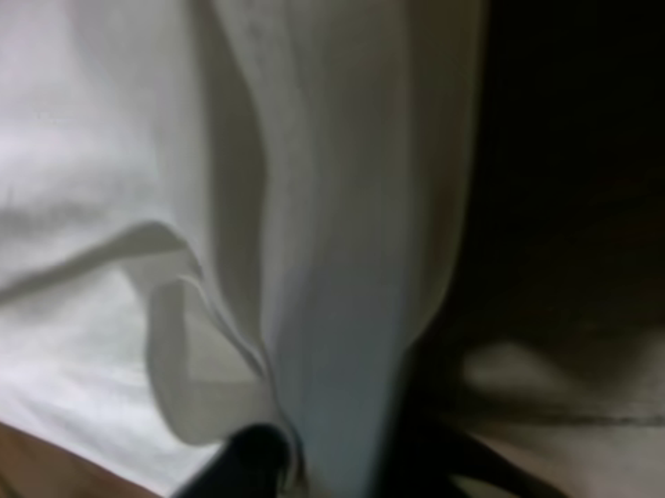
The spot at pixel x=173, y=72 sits 7.8 cm from the camera.
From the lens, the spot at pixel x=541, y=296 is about 6.5 cm away.
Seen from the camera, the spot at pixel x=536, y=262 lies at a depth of 6.3 cm.
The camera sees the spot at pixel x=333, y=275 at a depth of 8.0 cm.
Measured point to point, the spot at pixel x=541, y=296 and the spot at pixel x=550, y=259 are 0.6 cm apart.
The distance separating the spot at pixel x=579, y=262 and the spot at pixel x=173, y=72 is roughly 7.1 cm.
